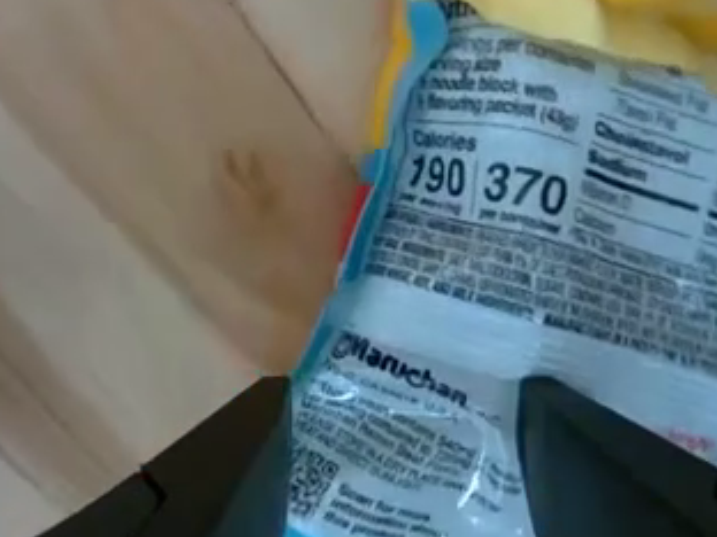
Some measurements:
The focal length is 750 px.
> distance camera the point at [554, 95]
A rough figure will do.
Around 4 inches.
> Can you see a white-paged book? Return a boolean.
false
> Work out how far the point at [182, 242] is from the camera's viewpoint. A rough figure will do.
Looks like 5 inches.
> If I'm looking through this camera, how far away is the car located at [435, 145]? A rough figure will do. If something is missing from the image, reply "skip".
skip
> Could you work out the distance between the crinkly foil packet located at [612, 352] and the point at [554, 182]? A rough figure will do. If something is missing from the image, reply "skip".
Somewhere around 1 inch.
